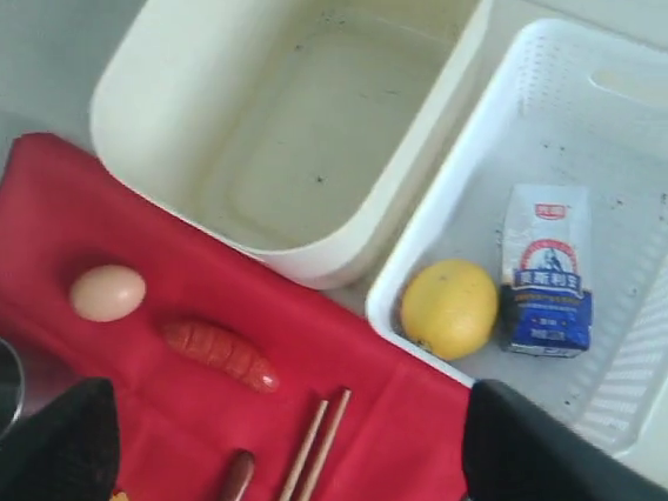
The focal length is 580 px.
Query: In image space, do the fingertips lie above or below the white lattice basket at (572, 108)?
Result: Below
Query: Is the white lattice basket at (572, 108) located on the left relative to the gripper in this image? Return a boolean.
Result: False
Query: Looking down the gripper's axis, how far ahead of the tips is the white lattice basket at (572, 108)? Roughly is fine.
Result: 0.31 m
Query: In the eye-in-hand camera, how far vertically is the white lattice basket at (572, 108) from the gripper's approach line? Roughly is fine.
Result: Up: 0.03 m
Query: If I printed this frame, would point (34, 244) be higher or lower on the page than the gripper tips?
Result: Higher
